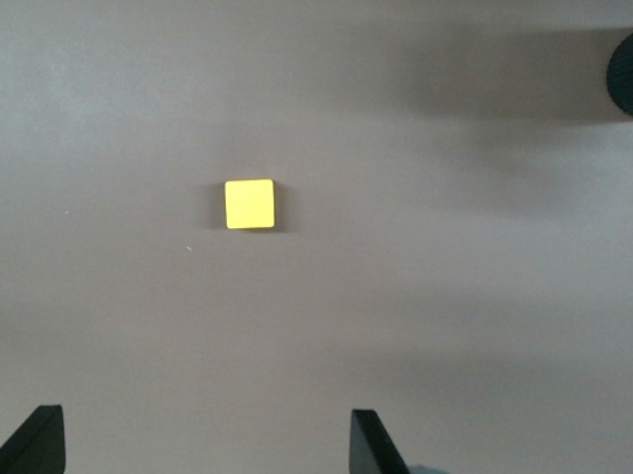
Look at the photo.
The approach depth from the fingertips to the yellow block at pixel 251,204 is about 35.1cm.
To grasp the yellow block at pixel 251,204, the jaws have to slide right.
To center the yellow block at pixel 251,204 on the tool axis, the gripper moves 2.2cm to the right and 6.0cm up.
